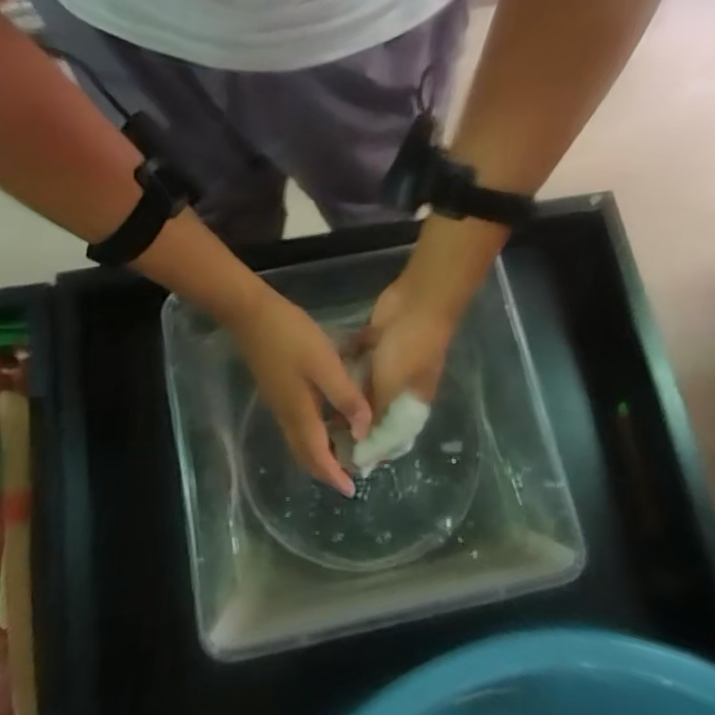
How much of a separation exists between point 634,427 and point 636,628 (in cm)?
20.0

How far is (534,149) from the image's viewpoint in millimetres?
334

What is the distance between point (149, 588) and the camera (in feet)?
1.806

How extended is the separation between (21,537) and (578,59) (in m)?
0.548

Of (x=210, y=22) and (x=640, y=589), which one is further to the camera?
(x=640, y=589)

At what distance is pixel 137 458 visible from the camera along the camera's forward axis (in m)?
0.576

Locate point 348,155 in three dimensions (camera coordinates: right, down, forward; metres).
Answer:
(-0.009, -0.199, 0.560)

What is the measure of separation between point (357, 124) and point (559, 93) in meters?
0.251

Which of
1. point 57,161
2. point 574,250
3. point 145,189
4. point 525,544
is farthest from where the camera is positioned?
point 574,250

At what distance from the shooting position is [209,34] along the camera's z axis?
1.308 feet

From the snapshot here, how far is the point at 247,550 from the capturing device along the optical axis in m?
0.548

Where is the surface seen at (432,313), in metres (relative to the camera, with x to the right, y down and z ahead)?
(0.054, -0.032, 0.410)

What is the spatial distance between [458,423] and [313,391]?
22.3 cm

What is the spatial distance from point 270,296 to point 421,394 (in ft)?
0.462

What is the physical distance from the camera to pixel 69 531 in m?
0.521

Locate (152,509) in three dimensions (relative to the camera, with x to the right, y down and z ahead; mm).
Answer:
(-205, 152, 570)

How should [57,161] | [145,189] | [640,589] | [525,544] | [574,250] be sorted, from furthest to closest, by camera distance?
[574,250] > [640,589] > [525,544] > [145,189] > [57,161]

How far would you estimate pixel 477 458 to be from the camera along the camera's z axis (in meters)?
0.583

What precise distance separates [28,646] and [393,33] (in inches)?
22.84

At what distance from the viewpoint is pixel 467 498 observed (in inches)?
22.65

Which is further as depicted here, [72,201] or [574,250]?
[574,250]

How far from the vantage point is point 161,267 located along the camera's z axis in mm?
391

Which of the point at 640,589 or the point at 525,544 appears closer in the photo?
the point at 525,544
